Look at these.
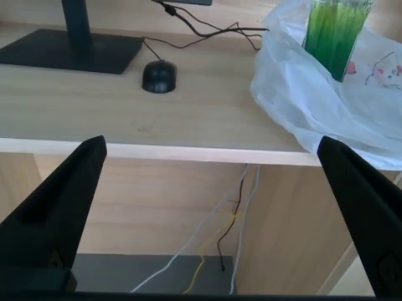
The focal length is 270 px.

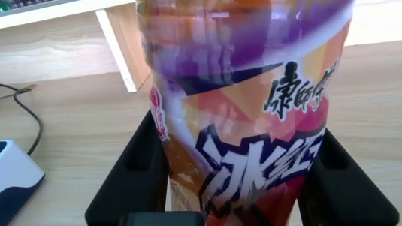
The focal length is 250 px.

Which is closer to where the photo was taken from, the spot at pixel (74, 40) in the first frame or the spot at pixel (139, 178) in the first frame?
spot at pixel (74, 40) in the first frame
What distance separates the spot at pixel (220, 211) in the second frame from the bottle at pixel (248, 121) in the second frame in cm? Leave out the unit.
3.6
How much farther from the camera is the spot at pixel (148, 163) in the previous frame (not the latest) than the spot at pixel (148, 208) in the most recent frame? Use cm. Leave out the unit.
81.0
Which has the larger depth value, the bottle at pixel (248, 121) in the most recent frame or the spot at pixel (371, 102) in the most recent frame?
spot at pixel (371, 102) in the most recent frame
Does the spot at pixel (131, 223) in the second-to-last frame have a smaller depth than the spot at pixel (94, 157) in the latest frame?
no
